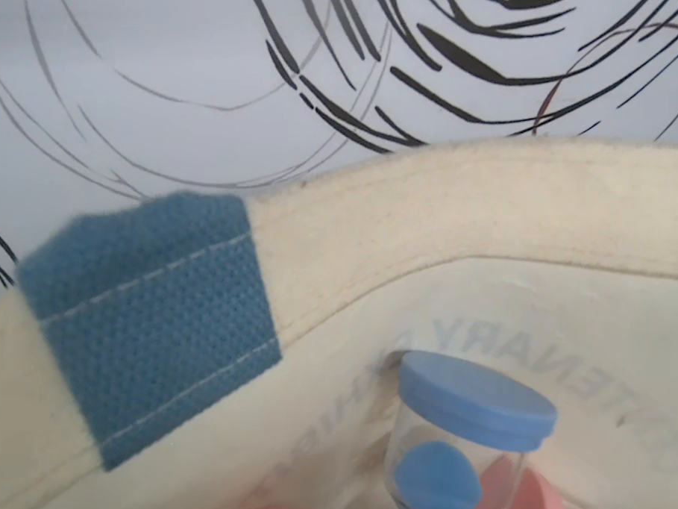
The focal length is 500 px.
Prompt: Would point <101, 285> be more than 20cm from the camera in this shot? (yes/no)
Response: no

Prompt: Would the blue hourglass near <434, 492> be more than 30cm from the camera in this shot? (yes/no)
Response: no

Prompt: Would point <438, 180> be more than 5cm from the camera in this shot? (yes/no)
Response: yes

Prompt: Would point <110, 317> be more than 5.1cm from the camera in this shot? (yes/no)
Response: yes

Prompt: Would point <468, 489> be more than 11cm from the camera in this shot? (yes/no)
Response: yes

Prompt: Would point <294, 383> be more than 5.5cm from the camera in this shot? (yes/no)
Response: yes

